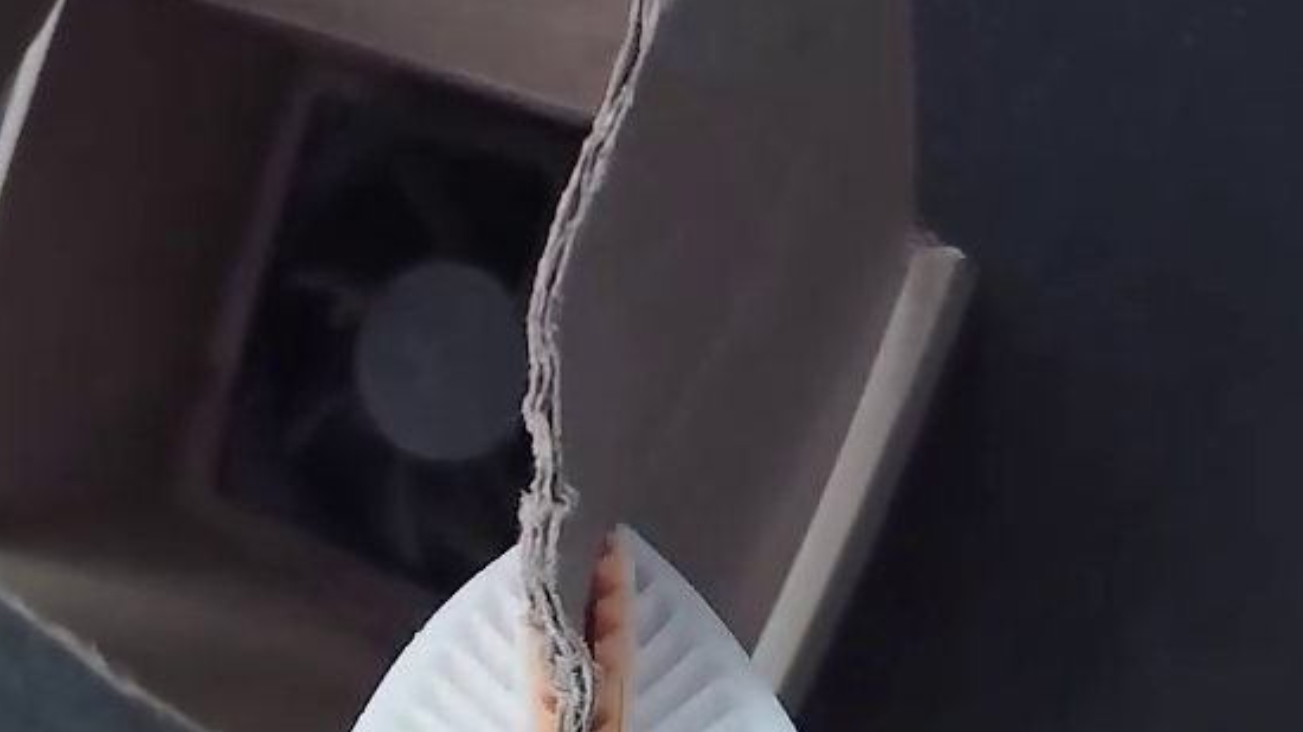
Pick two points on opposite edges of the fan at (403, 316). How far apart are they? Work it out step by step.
Actual size ≈ 10.0 cm
Edges: (357, 549), (443, 117)
Size in the image = sqrt((443 - 357)^2 + (549 - 117)^2) = 440 px
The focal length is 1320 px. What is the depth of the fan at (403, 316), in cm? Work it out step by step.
Depth = focal length * actual size / size in the image = 1320 * 10.0 / 440 = 30.0 cm
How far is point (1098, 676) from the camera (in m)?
0.25
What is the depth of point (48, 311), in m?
0.26
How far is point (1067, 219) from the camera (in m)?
0.25
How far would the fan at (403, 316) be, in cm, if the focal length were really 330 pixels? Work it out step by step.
Depth = focal length * actual size / size in the image = 330 * 10.0 / 440 = 7.5 cm
